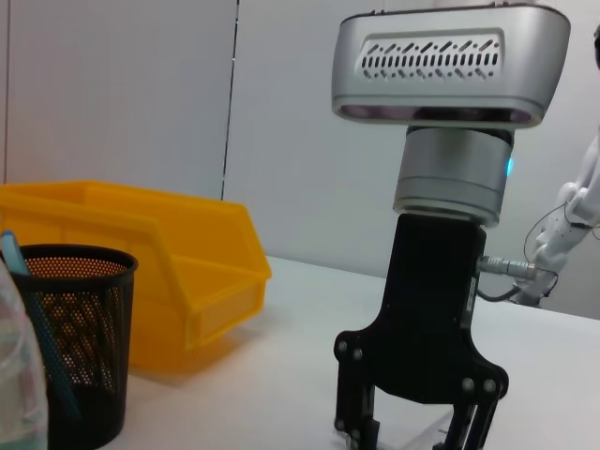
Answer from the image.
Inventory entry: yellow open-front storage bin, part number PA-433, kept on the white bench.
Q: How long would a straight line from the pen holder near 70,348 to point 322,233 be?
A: The distance is about 57.8 cm.
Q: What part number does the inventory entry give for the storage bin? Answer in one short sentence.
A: The part number is PA-433.
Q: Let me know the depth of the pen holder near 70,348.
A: Roughly 31.3 cm.
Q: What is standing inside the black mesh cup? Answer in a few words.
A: A thin blue stick-like item
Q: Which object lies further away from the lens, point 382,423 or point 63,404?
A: That's point 382,423.
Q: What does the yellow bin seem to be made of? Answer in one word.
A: Plastic
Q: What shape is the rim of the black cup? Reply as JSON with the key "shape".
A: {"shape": "round"}
